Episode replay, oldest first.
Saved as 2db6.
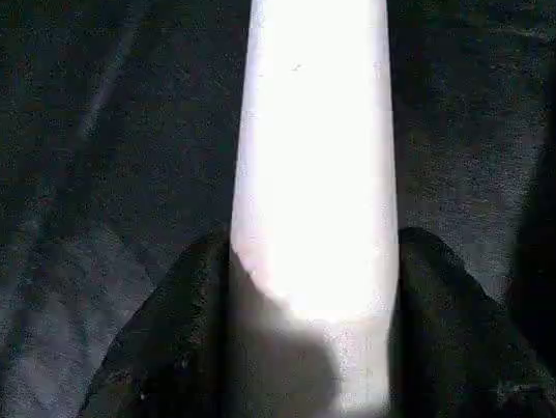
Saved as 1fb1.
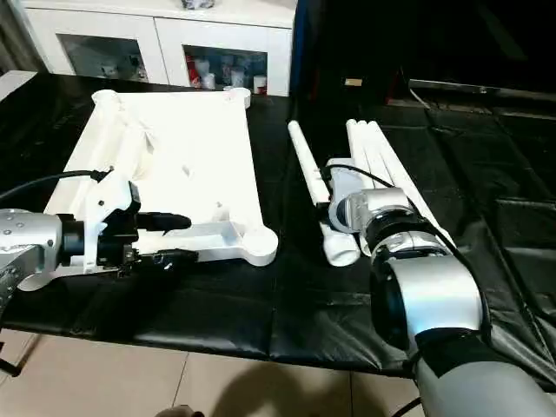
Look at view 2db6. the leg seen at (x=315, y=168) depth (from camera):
3.3 in
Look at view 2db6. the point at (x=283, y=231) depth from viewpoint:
3.2 in
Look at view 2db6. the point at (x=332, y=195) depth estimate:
3.2 in
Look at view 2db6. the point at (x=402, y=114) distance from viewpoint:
6.4 in
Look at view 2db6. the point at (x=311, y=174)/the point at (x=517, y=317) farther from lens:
the point at (x=517, y=317)
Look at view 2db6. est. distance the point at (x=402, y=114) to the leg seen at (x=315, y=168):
3.6 in
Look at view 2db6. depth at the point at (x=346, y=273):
3.1 in
